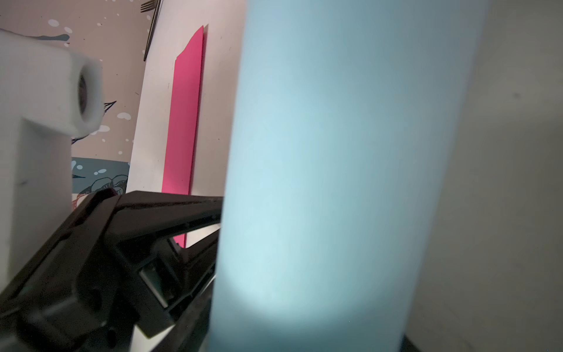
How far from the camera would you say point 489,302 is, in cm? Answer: Roughly 6.6 centimeters.
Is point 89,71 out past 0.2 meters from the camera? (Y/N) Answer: N.
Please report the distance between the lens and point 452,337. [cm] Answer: I'd say 7.1 centimeters.
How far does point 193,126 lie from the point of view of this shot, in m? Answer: About 0.235 meters from the camera.
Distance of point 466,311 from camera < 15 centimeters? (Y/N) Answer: Y.
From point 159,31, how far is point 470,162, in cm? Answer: Looks like 51.7 centimeters.
